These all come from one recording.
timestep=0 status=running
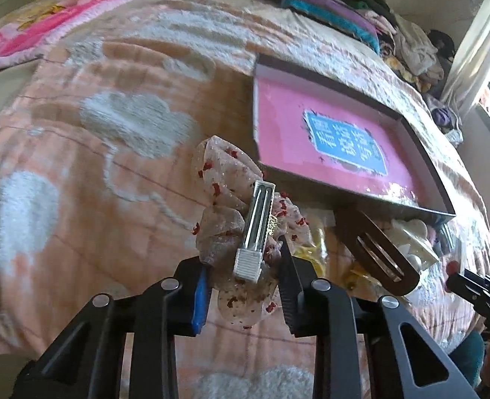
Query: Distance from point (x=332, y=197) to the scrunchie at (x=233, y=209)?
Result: 11.1 cm.
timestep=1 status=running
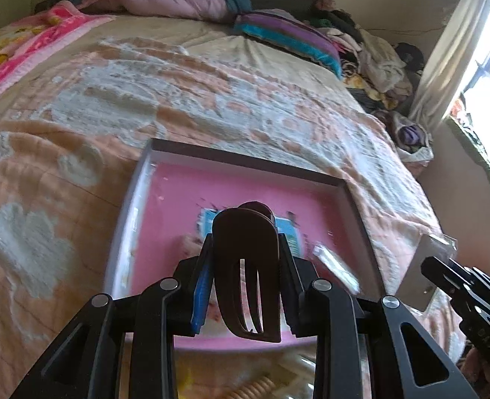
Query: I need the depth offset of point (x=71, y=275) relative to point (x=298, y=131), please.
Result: -30.9 cm.
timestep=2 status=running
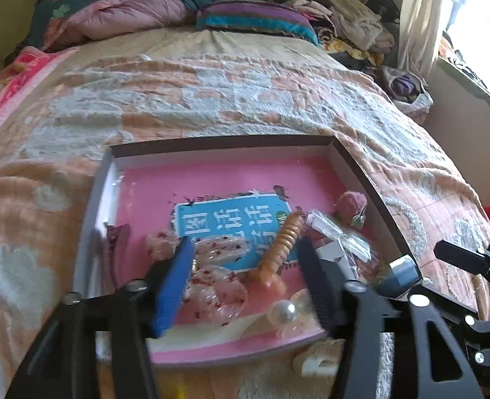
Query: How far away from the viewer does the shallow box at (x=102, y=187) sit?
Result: 21.0 cm.
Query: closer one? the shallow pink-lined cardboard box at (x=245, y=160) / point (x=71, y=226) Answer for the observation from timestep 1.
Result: Point (x=71, y=226).
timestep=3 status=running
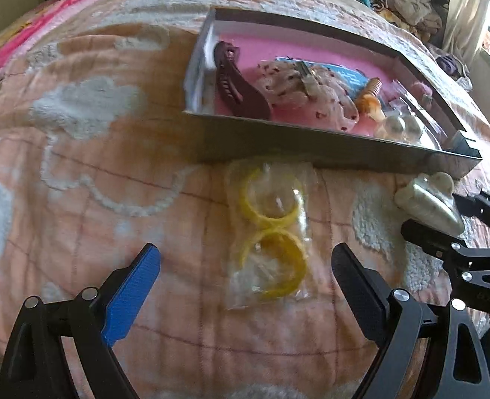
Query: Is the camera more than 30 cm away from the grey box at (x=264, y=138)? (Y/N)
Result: N.
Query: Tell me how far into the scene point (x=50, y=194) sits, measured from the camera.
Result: 11.6 cm.
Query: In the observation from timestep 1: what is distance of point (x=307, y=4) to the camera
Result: 133.0 cm.
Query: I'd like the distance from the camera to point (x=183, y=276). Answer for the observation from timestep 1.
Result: 8.5 cm.
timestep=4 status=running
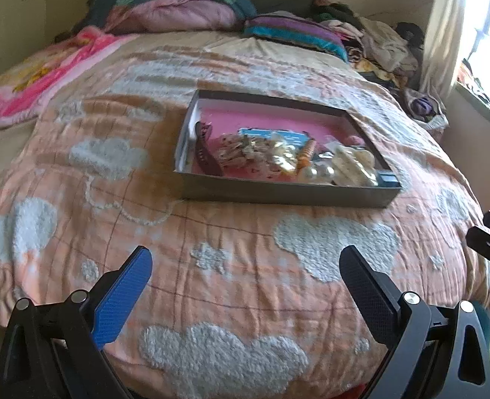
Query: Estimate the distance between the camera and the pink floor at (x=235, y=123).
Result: 37.3 cm.
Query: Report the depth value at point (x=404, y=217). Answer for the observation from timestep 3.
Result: 15.2 cm.
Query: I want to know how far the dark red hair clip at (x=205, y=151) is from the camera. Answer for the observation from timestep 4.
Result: 27.9 cm.
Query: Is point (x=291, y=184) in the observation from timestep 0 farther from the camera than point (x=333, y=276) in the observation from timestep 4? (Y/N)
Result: N.
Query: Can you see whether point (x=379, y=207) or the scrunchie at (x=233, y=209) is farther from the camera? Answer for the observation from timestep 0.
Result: Point (x=379, y=207).
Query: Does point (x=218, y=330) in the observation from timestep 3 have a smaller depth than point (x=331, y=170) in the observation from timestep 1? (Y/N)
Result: Y.
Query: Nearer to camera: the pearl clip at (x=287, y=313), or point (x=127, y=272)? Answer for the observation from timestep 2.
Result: The pearl clip at (x=287, y=313).
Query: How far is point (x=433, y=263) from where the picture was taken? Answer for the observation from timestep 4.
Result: 24.4 cm.
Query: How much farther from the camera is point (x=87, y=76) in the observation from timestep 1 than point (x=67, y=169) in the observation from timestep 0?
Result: 19.4 cm.
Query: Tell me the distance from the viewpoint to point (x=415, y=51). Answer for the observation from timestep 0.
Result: 109.2 cm.
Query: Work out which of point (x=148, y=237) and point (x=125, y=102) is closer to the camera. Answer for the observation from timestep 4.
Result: Point (x=148, y=237).
